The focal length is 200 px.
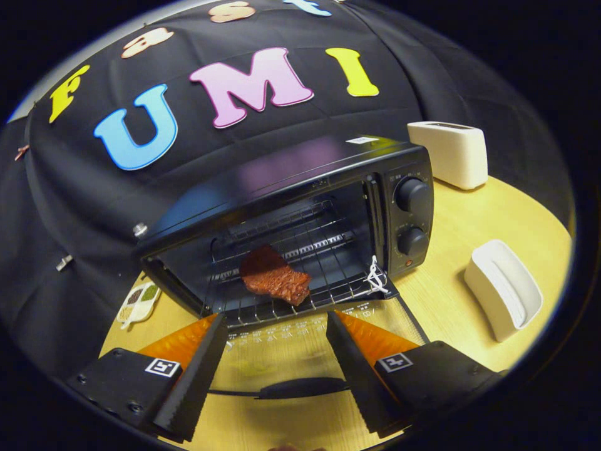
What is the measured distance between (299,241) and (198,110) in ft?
1.96

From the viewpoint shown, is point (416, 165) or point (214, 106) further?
point (214, 106)

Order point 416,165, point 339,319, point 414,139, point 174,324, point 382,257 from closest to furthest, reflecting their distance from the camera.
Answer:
point 339,319
point 416,165
point 382,257
point 174,324
point 414,139

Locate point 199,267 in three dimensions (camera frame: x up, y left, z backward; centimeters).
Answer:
(-6.5, 13.5, -24.7)

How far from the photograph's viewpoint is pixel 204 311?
220 millimetres

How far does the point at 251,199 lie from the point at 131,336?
468 millimetres

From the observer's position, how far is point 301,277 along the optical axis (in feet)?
0.65

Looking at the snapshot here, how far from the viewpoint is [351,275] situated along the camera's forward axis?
237 mm

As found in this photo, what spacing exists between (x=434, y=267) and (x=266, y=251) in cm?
24.1

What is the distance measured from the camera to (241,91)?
1.697ft

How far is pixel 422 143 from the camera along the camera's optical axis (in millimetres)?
439

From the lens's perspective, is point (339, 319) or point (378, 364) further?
point (339, 319)

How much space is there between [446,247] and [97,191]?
1023 mm

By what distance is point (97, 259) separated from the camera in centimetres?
51.3

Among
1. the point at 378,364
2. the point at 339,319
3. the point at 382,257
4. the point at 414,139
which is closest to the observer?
the point at 378,364

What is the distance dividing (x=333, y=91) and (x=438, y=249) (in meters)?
0.67

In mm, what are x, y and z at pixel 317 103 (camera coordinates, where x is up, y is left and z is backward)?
(487, -75, -594)

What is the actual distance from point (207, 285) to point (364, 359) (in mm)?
235

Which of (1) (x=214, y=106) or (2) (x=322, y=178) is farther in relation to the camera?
(1) (x=214, y=106)

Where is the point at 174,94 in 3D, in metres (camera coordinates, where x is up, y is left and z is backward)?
(0.521, 0.392, -0.452)

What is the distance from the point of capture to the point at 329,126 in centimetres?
64.5

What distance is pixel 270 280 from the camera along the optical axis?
0.666 ft

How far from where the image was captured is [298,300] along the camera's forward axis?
190 millimetres
